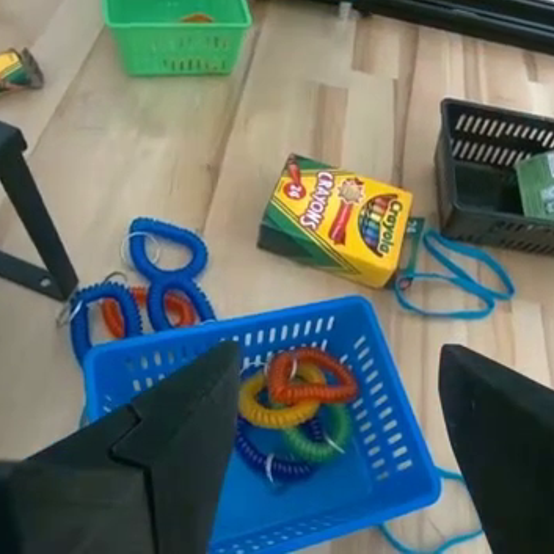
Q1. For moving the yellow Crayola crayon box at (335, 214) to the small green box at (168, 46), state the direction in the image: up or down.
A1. up

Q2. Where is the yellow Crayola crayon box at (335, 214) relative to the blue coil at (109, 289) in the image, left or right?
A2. right

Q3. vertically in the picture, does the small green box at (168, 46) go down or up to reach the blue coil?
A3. down

